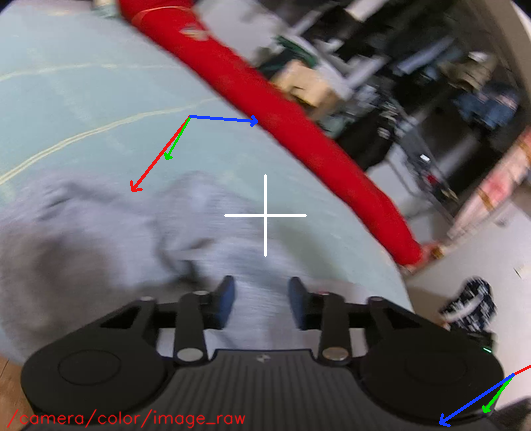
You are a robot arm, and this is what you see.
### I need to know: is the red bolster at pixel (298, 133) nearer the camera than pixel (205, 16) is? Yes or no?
Yes

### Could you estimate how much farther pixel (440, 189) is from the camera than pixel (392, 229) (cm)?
Around 126.1 centimetres deeper.

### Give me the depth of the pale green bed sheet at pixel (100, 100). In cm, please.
Roughly 25.0 centimetres.

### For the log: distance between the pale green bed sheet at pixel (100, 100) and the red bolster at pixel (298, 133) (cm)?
About 64.4 centimetres apart.

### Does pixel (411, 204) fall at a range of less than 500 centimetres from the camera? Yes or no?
Yes

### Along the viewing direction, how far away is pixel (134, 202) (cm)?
Approximately 20.0 centimetres.

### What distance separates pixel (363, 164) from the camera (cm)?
163.1 centimetres, roughly.

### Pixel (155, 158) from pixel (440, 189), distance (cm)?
~291.4 centimetres

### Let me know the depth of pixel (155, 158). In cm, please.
I'd say 27.5 centimetres.

